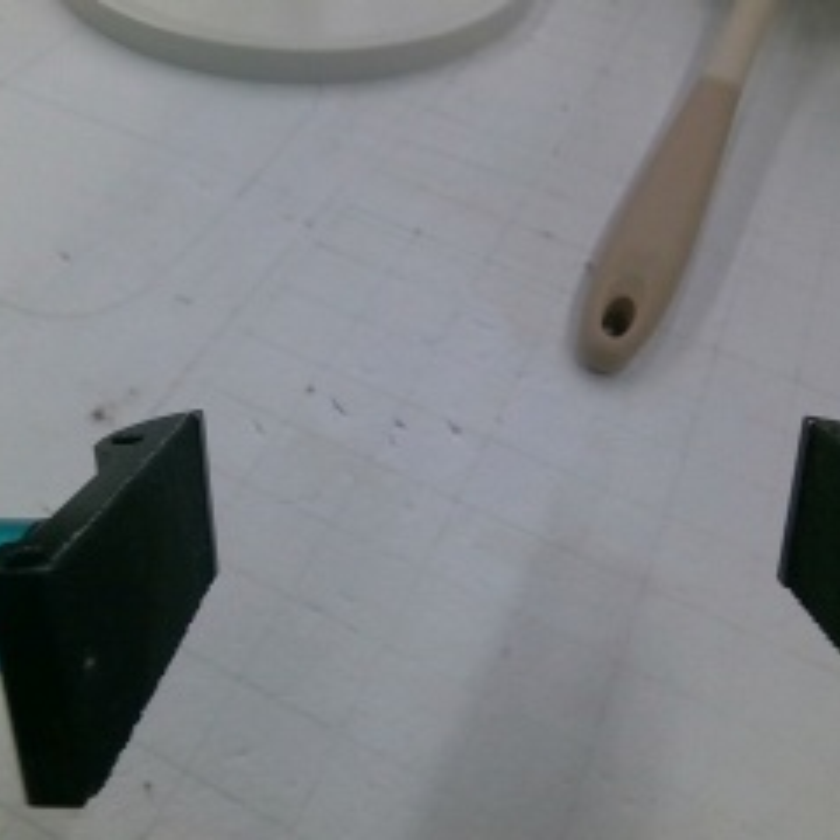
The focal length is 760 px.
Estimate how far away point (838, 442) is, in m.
0.09
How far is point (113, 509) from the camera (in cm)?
7.8
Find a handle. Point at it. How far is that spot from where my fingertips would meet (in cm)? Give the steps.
Where the fingertips would meet: at (488, 470), depth ≈ 11.4 cm
Handle: at (638, 267), depth ≈ 21.2 cm
Ahead = object depth − fingertip depth = 21.2 − 11.4 = 9.8 cm
Right of the fingertips ≈ 5.0 cm
Down from the fingertips ≈ -5.0 cm
Straight-line distance = √(ahead² + right² + down²) = √(9.8² + 5.0² + (-5.0)²) = 12.1 cm
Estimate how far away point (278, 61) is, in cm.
26.7
